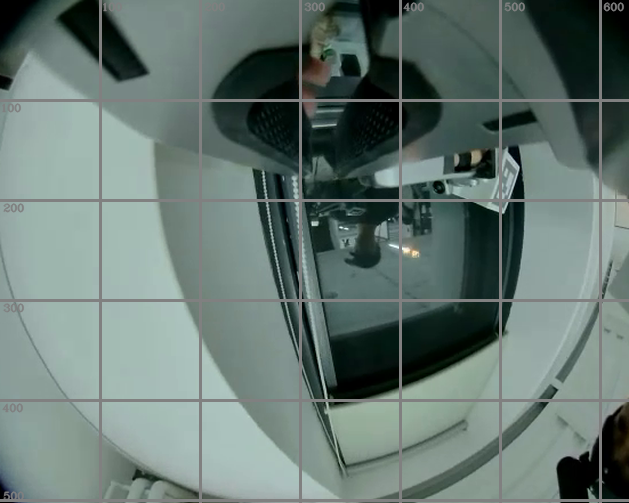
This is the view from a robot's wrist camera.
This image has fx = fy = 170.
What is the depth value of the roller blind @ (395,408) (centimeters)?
It's roughly 40.5 centimeters from the lens.

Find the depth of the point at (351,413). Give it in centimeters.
The depth is 39.5 centimeters.

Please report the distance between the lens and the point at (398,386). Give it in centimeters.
Approximately 39.9 centimeters.

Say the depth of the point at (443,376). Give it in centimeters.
It's roughly 39.3 centimeters from the lens.

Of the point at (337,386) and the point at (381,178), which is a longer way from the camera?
The point at (337,386) is further away.

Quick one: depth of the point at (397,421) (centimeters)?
That's 42.4 centimeters.

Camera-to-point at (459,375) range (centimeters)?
It's roughly 40.1 centimeters from the lens.

